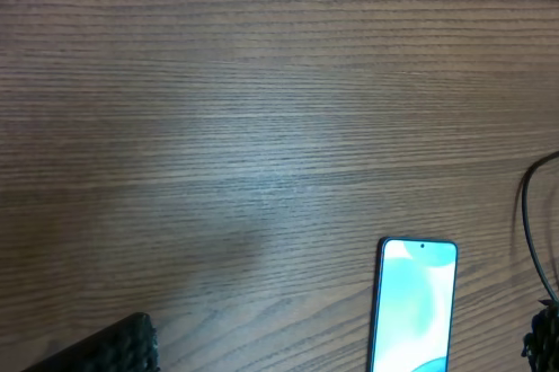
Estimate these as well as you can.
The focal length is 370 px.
Would the gripper still be short of the phone @ (415, 260) after advancing 0.31 meters in the direction it points? Write 1 for yes and 0 for no.
Answer: 0
How much do the fingers need to go left or right to get in line with the phone @ (415, 260)? Roughly is fine.
Answer: Right 0.07 meters
